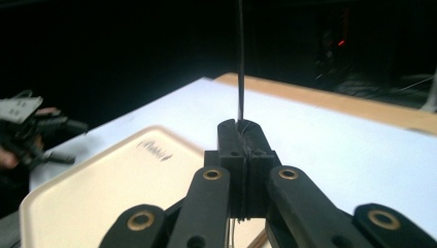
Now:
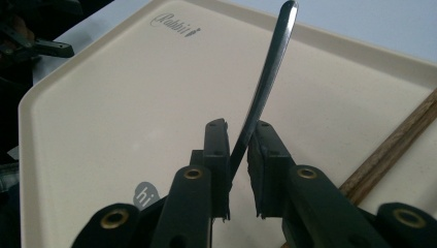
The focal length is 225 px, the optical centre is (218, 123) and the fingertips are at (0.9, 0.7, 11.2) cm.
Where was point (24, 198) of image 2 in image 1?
out of view
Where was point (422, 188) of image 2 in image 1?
out of view
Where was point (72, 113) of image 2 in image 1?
[70, 211]
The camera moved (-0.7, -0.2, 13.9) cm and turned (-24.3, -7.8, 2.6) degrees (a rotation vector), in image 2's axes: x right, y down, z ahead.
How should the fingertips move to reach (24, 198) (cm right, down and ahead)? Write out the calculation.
In image 1: out of view, so can't triangulate
Depth by eye ≈ 17.8 cm
Right of the camera ≈ -15.5 cm
Down from the camera ≈ 6.0 cm
Offset = (right, down, depth) - fingertips = (-15.5, 6.0, 17.8) - (0.9, 0.7, 11.2) = (-16.4, 5.3, 6.6) cm
Would the fingertips close on that exact spot? no
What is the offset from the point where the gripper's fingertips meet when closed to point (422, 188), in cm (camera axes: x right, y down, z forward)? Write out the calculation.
In image 1: out of view, so can't triangulate
Depth by eye ≈ 10.7 cm
Right of the camera = (x - centre x) · depth / focal length = (422 - 218) · 10.7 / 225 = 9.7 cm
Down from the camera = (y - centre y) · depth / focal length = (188 - 123) · 10.7 / 225 = 3.1 cm
Offset = (right, down, depth) - fingertips = (9.7, 3.1, 10.7) - (0.9, 0.7, 11.2) = (8.8, 2.4, -0.5) cm
Would the fingertips close on that exact spot? no
